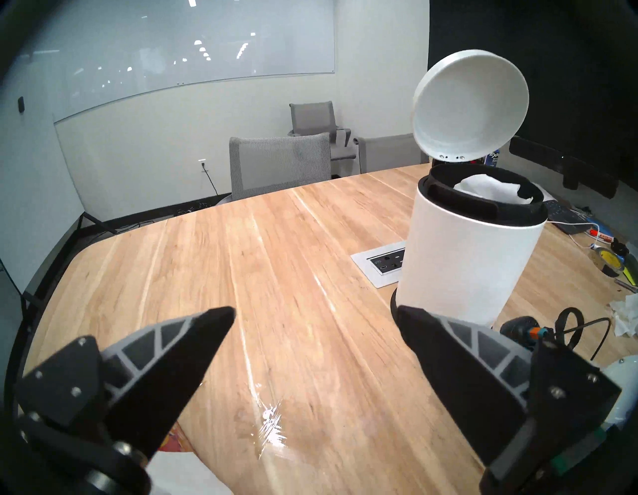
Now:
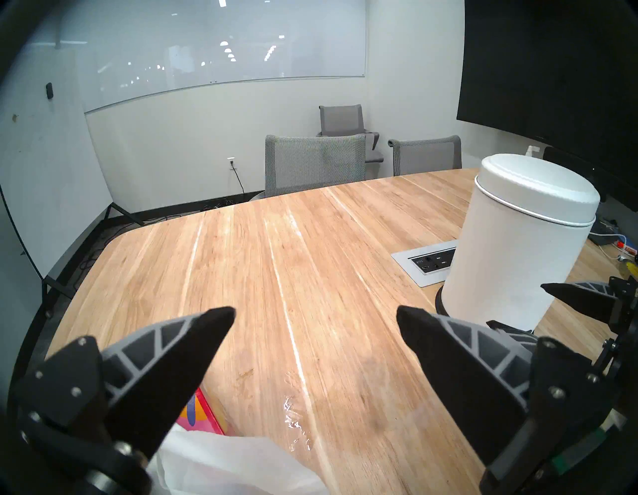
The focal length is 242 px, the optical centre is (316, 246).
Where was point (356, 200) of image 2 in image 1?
[319, 200]
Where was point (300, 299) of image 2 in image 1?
[256, 307]
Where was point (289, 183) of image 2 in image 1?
[256, 185]
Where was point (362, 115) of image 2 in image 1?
[333, 112]
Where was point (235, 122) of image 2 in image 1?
[204, 123]
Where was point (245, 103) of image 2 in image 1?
[214, 103]
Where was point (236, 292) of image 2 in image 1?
[192, 303]
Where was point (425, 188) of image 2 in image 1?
[390, 185]
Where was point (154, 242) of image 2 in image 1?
[116, 254]
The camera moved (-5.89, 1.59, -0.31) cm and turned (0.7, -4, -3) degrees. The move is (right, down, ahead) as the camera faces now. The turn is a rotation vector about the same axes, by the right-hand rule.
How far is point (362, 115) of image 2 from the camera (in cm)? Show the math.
Same point in image 1: (333, 112)
Lens distortion: small
Corrected for the turn = (333, 112) rotated by (-0.7, 4, 3) degrees = (357, 116)
Parallax in x = 357 − 362 = -5 px, too small to triangulate
Depth ≈ 253.8 cm
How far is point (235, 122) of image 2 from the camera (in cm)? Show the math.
Same point in image 1: (204, 123)
Lens distortion: too large to triangulate
Depth ≈ 226.1 cm
